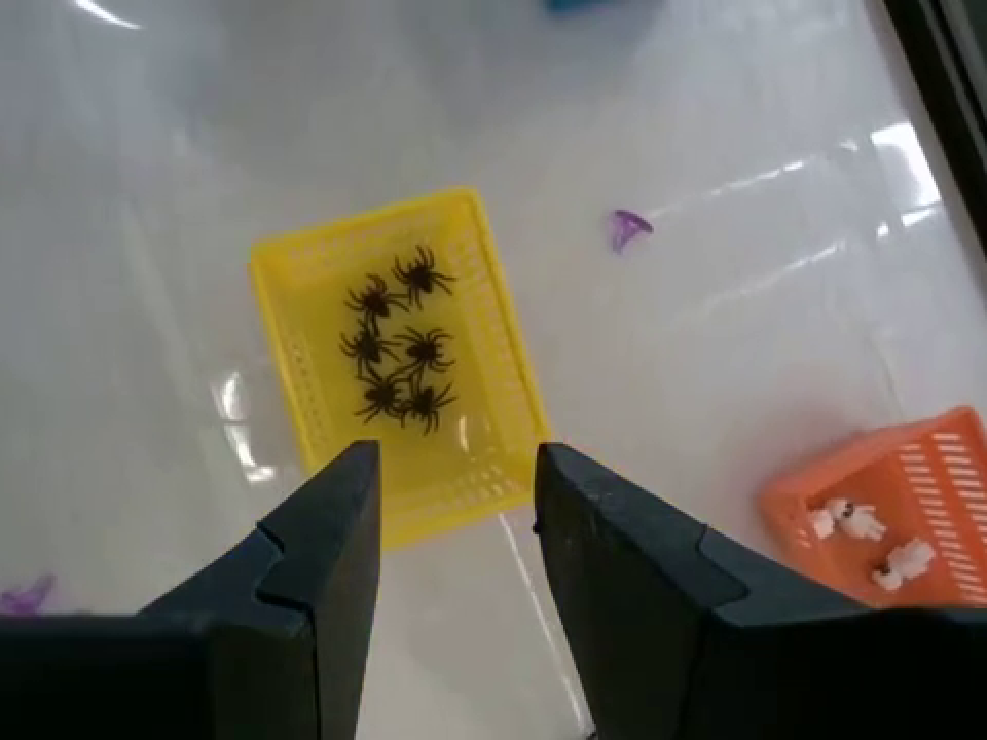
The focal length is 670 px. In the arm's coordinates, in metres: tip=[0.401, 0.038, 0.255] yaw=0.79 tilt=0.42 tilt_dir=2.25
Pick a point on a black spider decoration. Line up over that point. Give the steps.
Black spider decoration: at (367, 348)
Going straight down, the gripper lands at: (408, 429)
Gap right in the image ~ -0.022 m
Gap up in the image ~ 0.043 m
Image right, in the arm's axes = (cos(yaw), sin(yaw)) = (cos(0.79), sin(0.79)) = (0.704, 0.710)
Image up, in the arm's axes = (-sin(yaw), cos(yaw)) = (-0.710, 0.704)
Move = gap right * image right + gap up * image up = -0.022 * (0.704, 0.710) + 0.043 * (-0.710, 0.704) = (-0.046, 0.015) m
Goal = tip + move = (0.401, 0.038) + (-0.046, 0.015) = (0.355, 0.053) m
Distance to move = sqrt((-0.046)**2 + 0.015**2) = 0.048 m
Already lined up (within 0.02 m)? 0.048 >= 0.02, so no
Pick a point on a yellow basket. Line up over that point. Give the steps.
Yellow basket: at (459, 469)
Going straight down, the gripper lands at: (408, 429)
Gap right in the image ~ 0.028 m
Gap up in the image ~ -0.023 m
Image right, in the arm's axes = (cos(yaw), sin(yaw)) = (cos(0.79), sin(0.79)) = (0.704, 0.710)
Image up, in the arm's axes = (-sin(yaw), cos(yaw)) = (-0.710, 0.704)
Move = gap right * image right + gap up * image up = 0.028 * (0.704, 0.710) + (-0.023) * (-0.710, 0.704) = (0.036, 0.004) m
Goal = tip + move = (0.401, 0.038) + (0.036, 0.004) = (0.437, 0.042) m
Distance to move = sqrt(0.036**2 + 0.004**2) = 0.036 m
Already lined up (within 0.02 m)? 0.036 >= 0.02, so no
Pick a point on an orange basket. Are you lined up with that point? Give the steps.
Orange basket: at (920, 469)
Going straight down, the gripper lands at: (408, 429)
Gap right in the image ~ 0.298 m
Gap up in the image ~ -0.025 m
Image right, in the arm's axes = (cos(yaw), sin(yaw)) = (cos(0.79), sin(0.79)) = (0.704, 0.710)
Image up, in the arm's axes = (-sin(yaw), cos(yaw)) = (-0.710, 0.704)
Move = gap right * image right + gap up * image up = 0.298 * (0.704, 0.710) + (-0.025) * (-0.710, 0.704) = (0.228, 0.194) m
Goal = tip + move = (0.401, 0.038) + (0.228, 0.194) = (0.629, 0.232) m
Distance to move = sqrt(0.228**2 + 0.194**2) = 0.299 m
Lined up (within 0.02 m)? 0.299 >= 0.02, so no
